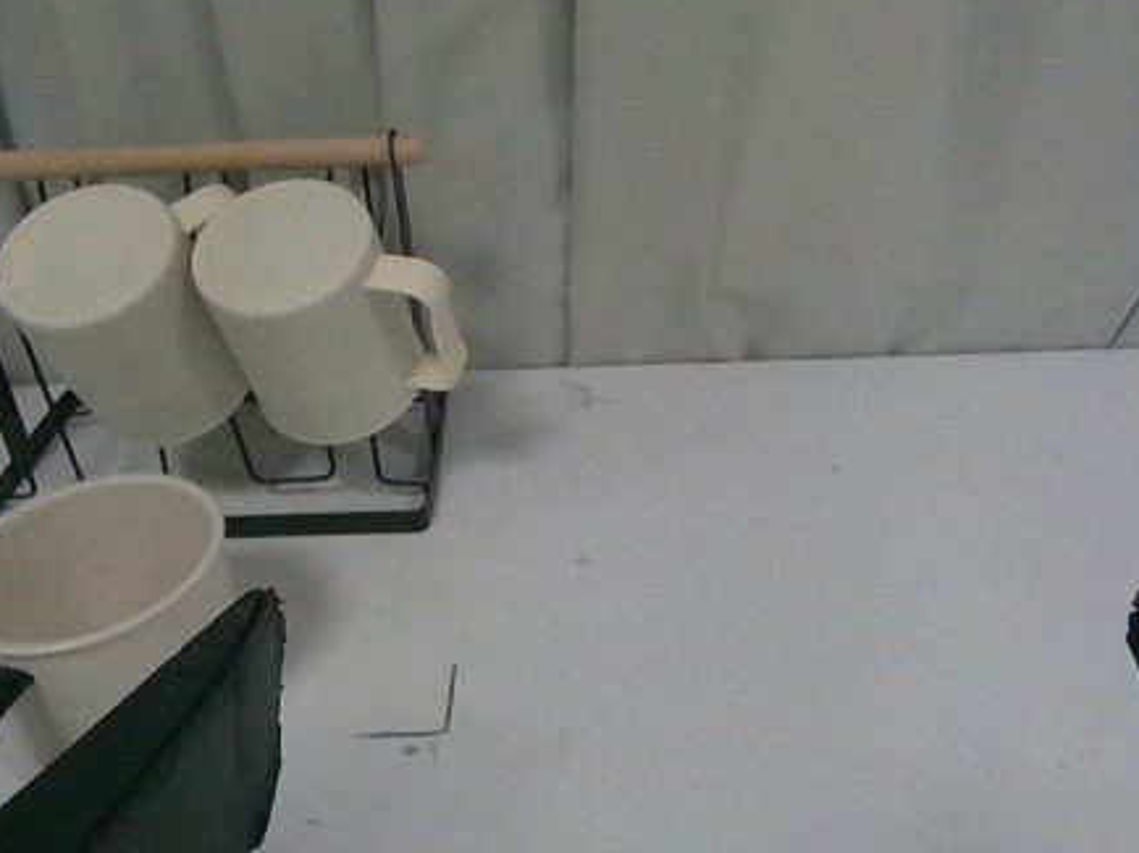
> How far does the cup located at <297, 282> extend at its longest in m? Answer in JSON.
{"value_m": 0.117}
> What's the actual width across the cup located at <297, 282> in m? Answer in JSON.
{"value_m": 0.078}
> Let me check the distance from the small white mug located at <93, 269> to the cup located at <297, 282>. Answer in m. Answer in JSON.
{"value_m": 0.083}
